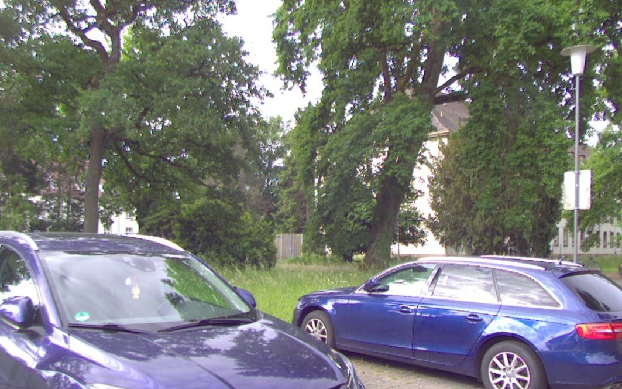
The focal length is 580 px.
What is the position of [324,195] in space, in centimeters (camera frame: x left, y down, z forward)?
(-56, 7, 2609)

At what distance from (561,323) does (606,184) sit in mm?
55757

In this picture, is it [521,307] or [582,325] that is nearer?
[582,325]

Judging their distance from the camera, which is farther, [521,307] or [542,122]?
[542,122]

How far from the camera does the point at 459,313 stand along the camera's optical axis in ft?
20.9

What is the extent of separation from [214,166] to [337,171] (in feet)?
22.4

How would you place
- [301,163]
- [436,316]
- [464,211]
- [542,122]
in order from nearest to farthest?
[436,316]
[542,122]
[301,163]
[464,211]

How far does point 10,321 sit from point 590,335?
4.94m

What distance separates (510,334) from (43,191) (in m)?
42.4

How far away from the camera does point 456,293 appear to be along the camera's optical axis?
6.66 m

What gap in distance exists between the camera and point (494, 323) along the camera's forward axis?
606cm

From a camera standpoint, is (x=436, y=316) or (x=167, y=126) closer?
(x=436, y=316)

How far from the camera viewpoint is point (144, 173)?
28.3 m

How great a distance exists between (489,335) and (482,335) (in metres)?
0.08

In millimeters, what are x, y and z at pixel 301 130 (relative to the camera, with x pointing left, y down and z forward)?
(582, -3255, 31899)

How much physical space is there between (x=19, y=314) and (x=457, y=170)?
1704 inches

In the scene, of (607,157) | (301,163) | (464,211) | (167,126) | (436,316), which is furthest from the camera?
(607,157)

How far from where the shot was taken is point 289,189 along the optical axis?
6770 cm

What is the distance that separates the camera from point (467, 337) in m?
6.26

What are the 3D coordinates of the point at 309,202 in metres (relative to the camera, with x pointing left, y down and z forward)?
(0.09, 0.40, 26.61)

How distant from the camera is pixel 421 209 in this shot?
47663 mm

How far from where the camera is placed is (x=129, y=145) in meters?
23.6

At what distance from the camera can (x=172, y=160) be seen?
82.7 feet
